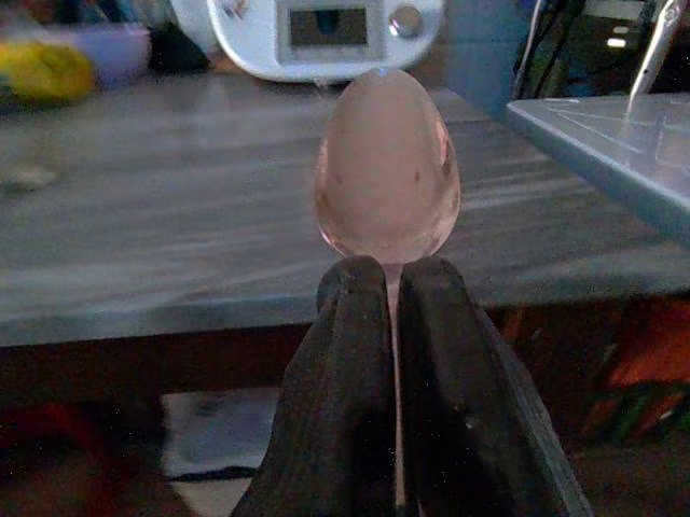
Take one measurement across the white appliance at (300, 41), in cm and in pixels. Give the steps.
Real span ≈ 25.1 cm
Edge pixels: (219, 41), (432, 41)
Span in the image = 432 - 219 = 213 px
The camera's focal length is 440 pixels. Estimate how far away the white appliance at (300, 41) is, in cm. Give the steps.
Distance from the camera = focal length × real span / span in the image = 440 × 25.1 / 213 = 51.8 cm
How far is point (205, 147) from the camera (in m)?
0.358
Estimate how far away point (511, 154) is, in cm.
33.0
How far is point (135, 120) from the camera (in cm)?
42.9
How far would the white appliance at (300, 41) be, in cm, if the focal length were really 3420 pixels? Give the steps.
Distance from the camera = focal length × real span / span in the image = 3420 × 25.1 / 213 = 403.0 cm
